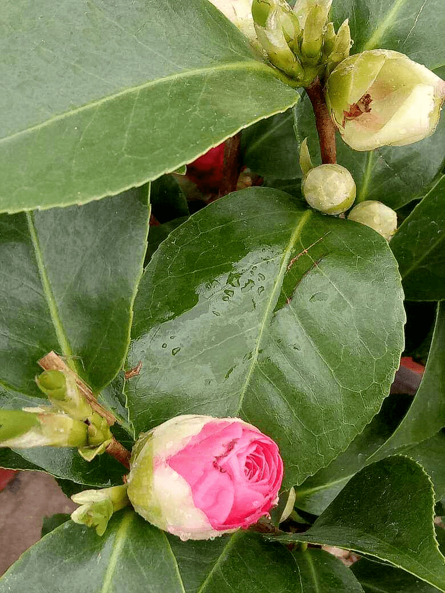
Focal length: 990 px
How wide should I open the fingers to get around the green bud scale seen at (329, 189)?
11 mm.
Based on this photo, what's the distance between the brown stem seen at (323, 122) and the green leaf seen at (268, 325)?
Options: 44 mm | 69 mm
44 mm
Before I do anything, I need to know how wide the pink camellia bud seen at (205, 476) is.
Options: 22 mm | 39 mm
22 mm
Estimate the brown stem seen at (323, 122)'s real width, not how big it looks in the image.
4 mm.
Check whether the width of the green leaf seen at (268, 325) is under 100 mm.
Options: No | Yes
Yes
